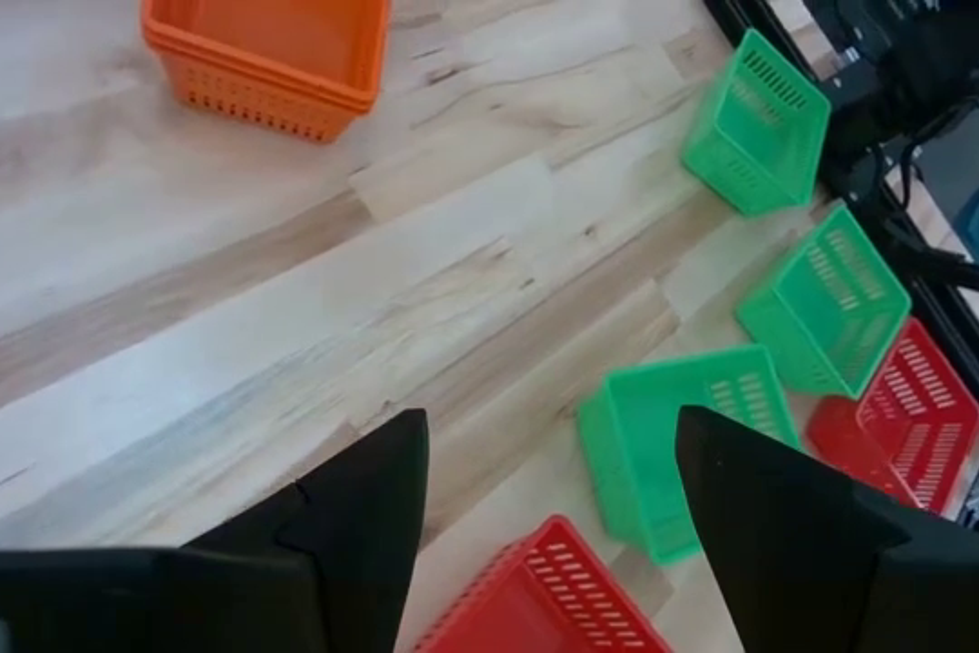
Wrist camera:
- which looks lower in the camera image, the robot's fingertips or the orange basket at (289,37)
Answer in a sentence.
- In the camera image, the robot's fingertips appear lower than the orange basket at (289,37).
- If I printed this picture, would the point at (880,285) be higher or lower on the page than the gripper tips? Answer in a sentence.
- In the picture, the point at (880,285) appears higher than the gripper tips.
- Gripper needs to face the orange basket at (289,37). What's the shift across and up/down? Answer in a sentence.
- Adjust 14.4cm to the left and 10.5cm up.
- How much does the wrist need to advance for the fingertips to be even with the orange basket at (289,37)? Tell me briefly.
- Approx. 31.4cm.
